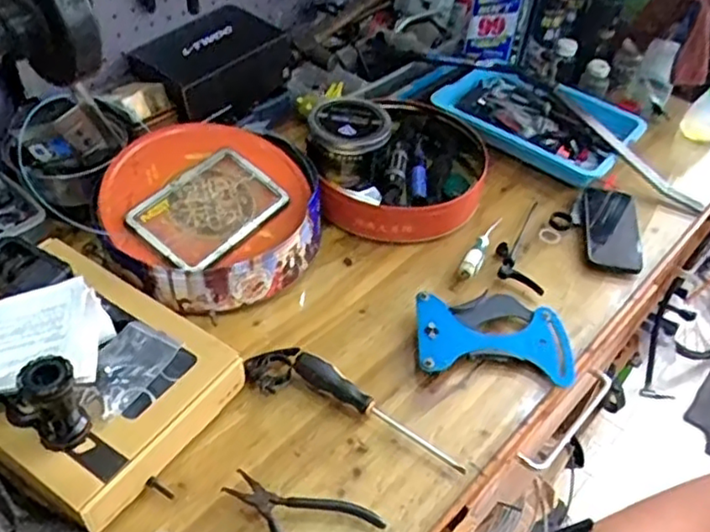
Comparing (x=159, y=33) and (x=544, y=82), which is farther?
(x=544, y=82)

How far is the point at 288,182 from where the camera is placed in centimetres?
91.2

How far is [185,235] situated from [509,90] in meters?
0.667

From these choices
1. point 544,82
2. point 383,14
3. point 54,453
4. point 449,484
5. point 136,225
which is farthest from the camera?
point 383,14

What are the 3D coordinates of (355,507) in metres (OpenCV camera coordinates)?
(0.000, 0.243, 0.663)

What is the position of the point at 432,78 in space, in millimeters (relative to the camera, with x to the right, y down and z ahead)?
(137, -332, 1166)

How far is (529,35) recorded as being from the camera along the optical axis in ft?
3.826

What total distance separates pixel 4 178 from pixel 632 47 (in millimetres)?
1018

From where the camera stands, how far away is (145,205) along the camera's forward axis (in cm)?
85.8

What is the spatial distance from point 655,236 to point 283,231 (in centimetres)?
61.2

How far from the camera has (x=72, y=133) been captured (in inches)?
34.96

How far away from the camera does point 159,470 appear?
2.219 feet

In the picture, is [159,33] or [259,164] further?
[159,33]

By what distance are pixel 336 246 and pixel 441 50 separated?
1.548 ft

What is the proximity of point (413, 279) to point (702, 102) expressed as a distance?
685 mm

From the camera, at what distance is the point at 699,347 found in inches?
85.93

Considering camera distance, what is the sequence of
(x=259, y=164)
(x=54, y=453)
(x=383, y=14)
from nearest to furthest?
(x=54, y=453) < (x=259, y=164) < (x=383, y=14)

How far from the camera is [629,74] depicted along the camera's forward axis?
1.211 meters

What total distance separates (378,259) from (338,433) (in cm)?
28.8

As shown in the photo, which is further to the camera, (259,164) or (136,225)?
(259,164)

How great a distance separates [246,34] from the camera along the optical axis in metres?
1.047

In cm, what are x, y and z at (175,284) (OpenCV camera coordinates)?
(-21.9, 2.3, 80.6)

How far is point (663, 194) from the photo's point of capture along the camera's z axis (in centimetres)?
109.8
